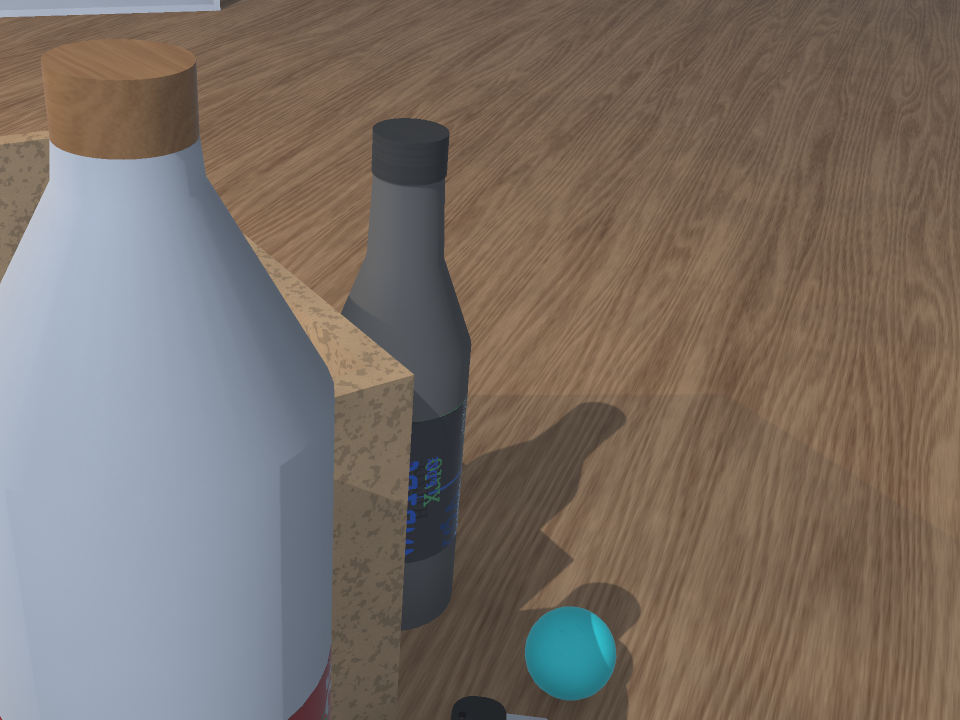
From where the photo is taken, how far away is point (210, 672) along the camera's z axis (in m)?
0.27

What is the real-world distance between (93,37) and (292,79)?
0.27 meters

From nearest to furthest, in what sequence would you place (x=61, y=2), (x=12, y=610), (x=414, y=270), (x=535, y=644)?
(x=12, y=610)
(x=414, y=270)
(x=535, y=644)
(x=61, y=2)

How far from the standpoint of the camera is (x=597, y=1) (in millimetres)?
1751

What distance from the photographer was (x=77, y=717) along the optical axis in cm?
26.7

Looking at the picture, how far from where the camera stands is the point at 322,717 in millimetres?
314

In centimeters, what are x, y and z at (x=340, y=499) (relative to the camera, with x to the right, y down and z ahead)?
(-5.0, 5.0, 42.1)

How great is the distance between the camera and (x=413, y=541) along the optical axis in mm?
521

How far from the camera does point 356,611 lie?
453 millimetres

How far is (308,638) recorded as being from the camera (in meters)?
0.29

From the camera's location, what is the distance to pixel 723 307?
87.1 centimetres

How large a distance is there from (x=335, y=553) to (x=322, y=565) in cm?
14.6

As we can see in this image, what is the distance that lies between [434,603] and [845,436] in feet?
1.02

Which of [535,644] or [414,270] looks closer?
[414,270]

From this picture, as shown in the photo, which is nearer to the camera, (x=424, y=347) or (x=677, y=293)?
(x=424, y=347)

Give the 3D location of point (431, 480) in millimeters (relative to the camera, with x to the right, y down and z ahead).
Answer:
(-21, 52, 509)

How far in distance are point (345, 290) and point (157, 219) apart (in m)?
0.61
